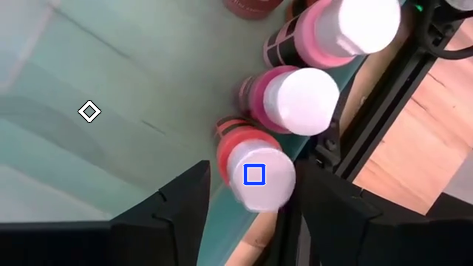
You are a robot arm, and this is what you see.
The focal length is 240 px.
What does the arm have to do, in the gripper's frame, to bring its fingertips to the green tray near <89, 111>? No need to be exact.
Left: 118 mm, up: 8 mm, forward: 74 mm
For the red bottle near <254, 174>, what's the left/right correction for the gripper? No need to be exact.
Left: 3 mm
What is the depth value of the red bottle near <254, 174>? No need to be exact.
93 mm
